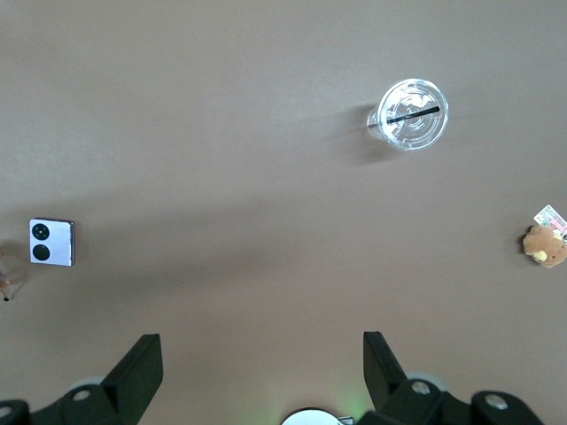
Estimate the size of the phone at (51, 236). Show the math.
Real span ≈ 8.4 cm
Endpoints: (51, 220), (51, 264)
Span in pixels = 264 − 220 = 44 px
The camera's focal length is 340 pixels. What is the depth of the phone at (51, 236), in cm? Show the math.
Distance from the camera = focal length × real span / span in pixels = 340 × 8.4 / 44 = 64.9 cm
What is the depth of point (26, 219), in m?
0.629
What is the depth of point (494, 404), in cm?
9.4
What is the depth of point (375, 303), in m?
0.667
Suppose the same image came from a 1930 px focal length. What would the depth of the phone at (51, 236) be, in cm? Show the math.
Distance from the camera = focal length × real span / span in pixels = 1930 × 8.4 / 44 = 368.5 cm
